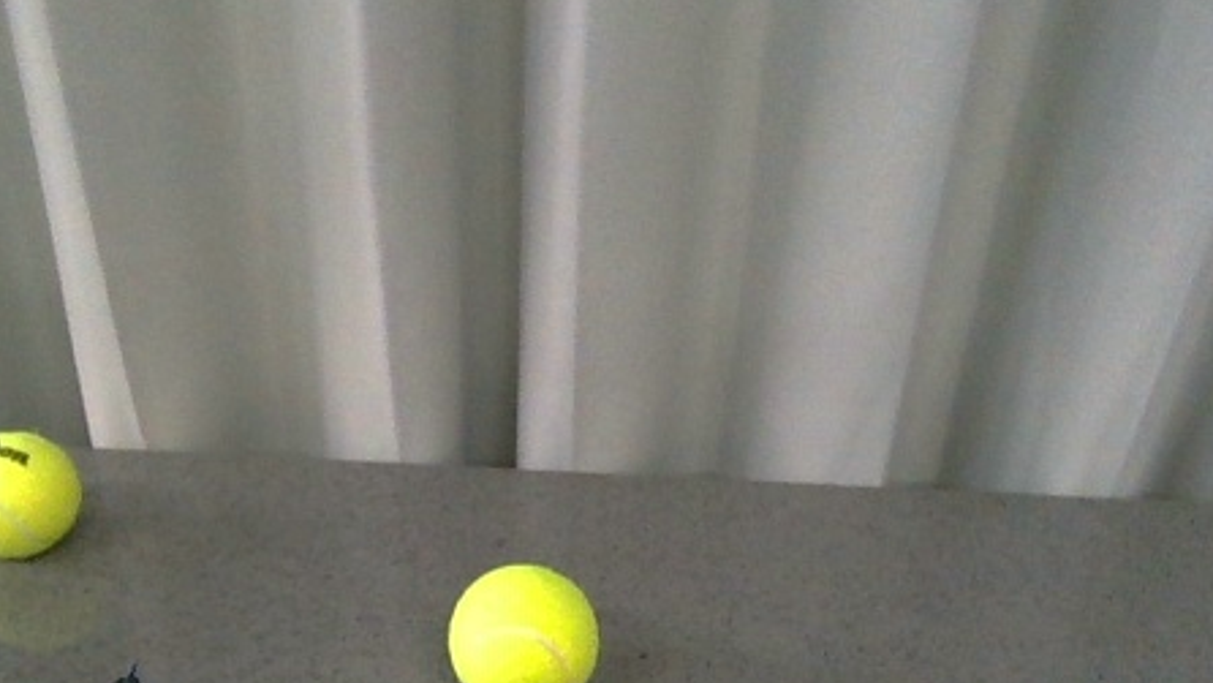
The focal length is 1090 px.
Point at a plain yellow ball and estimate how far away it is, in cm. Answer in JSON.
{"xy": [526, 635], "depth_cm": 46.3}
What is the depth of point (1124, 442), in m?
0.652
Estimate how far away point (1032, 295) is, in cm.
64.2
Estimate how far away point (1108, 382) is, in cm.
63.3
